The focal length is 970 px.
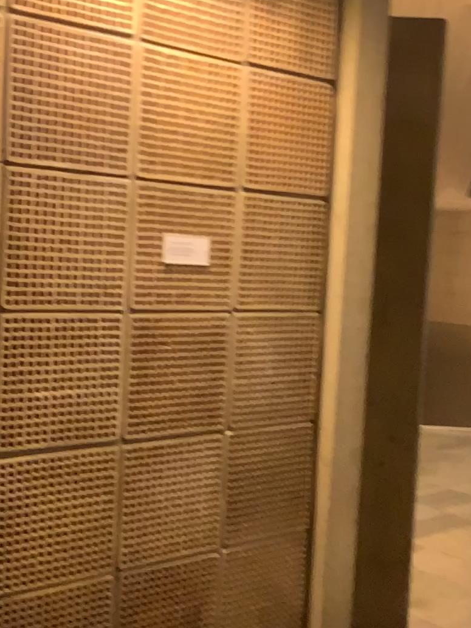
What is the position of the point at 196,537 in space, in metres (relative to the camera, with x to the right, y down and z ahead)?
(-0.08, 0.46, 2.01)

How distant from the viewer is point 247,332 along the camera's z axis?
2043 mm

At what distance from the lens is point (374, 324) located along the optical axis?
3229 mm

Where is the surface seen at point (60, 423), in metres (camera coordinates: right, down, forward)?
(-0.32, 0.20, 1.79)

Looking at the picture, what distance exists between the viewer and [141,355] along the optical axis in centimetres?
189

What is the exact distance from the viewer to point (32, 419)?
175 centimetres

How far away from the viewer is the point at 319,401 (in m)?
2.18

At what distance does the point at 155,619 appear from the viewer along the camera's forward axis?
196 centimetres

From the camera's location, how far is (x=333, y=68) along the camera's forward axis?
213 centimetres

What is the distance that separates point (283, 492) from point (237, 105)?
845 millimetres

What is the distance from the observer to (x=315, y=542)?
2.20m

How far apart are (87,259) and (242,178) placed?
391mm

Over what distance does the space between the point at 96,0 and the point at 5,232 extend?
45 cm

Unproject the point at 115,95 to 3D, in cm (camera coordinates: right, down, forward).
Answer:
(-22, -40, 180)

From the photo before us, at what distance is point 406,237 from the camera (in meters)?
3.36
